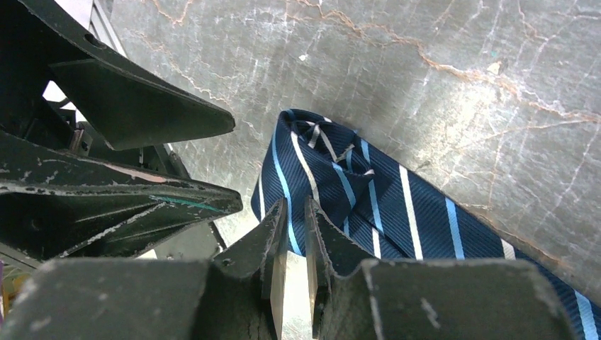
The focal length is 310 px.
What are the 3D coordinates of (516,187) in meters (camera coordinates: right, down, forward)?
(0.084, 0.006, 0.117)

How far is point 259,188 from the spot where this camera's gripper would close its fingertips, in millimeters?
33

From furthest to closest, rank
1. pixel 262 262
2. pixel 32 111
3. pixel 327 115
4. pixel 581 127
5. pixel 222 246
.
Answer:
pixel 222 246 > pixel 327 115 > pixel 32 111 > pixel 581 127 > pixel 262 262

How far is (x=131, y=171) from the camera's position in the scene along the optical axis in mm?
121

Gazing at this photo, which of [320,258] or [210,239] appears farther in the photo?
[210,239]

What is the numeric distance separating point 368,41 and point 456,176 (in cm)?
8.1

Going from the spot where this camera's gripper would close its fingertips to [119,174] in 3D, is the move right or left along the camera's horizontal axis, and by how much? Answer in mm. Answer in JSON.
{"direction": "left", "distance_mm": 67}

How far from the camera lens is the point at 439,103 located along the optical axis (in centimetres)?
13.5

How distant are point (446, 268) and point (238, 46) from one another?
0.234 m

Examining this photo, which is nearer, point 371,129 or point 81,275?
point 81,275

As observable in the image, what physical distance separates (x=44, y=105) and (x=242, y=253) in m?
0.137

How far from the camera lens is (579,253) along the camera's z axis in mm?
106

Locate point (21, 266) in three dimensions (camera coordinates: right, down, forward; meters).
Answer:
(-0.108, 0.037, 0.118)

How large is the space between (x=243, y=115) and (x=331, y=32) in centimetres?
9.2

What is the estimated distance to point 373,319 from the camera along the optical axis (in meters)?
0.033

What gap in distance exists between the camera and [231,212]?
0.502 ft

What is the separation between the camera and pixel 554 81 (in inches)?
4.26

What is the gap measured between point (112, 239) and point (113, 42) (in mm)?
402

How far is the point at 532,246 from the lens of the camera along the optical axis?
0.376ft

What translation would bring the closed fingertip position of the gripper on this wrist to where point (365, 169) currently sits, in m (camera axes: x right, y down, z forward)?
(0.035, -0.017, 0.007)

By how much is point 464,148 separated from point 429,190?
0.023m

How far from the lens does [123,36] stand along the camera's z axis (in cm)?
40.3

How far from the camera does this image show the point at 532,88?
0.369 ft

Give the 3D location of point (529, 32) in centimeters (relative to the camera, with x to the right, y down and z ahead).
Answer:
(8.5, -5.1, 11.2)

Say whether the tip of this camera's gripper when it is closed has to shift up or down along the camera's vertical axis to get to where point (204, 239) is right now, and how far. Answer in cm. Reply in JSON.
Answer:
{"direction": "down", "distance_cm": 4.6}

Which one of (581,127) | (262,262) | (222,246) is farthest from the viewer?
(222,246)

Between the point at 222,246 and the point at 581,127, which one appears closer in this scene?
the point at 581,127
